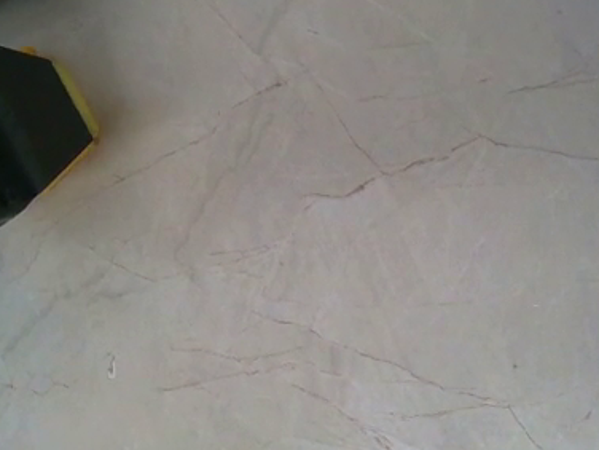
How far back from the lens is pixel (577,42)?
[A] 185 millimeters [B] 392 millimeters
[A]
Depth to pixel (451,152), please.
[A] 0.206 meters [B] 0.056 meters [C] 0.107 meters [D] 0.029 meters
[A]
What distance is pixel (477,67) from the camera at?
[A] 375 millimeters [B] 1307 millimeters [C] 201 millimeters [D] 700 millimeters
[C]
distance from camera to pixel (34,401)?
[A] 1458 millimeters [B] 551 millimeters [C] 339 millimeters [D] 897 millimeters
[C]
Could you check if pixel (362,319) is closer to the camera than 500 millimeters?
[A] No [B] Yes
[B]
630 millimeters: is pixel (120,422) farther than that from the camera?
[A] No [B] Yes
[A]
